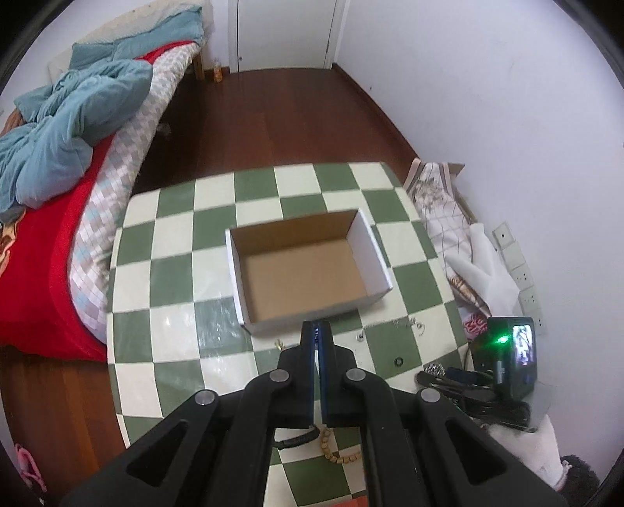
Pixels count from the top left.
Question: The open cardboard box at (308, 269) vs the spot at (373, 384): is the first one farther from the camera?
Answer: Yes

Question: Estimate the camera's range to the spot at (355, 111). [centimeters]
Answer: 138.5

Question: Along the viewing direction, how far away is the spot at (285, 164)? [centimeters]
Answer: 106.0

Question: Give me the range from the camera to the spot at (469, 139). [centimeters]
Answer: 74.1

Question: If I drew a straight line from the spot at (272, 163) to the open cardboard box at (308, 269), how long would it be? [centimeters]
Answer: 87.3

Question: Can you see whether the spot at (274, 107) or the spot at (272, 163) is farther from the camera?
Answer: spot at (274, 107)

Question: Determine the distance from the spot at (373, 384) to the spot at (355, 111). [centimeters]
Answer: 173.0

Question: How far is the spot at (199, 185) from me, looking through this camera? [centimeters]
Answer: 39.1

